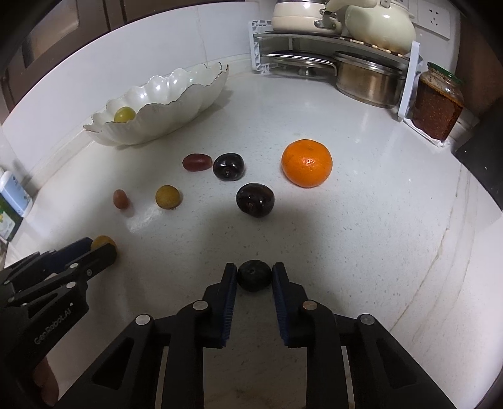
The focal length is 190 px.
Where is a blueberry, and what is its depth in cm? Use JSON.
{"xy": [254, 276], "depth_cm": 11.4}
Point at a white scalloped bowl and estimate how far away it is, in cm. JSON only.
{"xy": [192, 92], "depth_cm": 20.1}
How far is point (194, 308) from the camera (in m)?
0.07
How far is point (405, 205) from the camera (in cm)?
15.0
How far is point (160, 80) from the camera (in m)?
0.33
